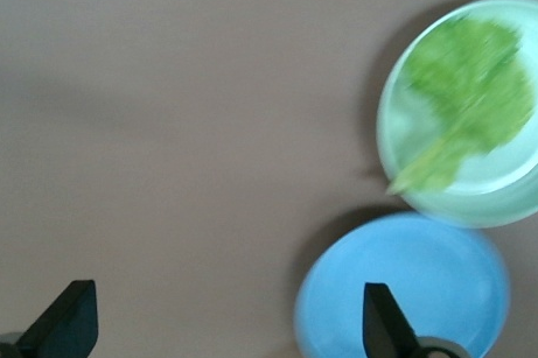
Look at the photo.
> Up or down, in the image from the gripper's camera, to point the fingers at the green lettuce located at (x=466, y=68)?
up
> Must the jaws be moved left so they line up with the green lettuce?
No
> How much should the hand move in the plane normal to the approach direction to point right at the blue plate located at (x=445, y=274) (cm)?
19.3 to the right and 9.6 down
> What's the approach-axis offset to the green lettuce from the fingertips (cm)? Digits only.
23.4
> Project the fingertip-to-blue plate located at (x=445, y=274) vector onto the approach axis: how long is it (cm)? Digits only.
26.8
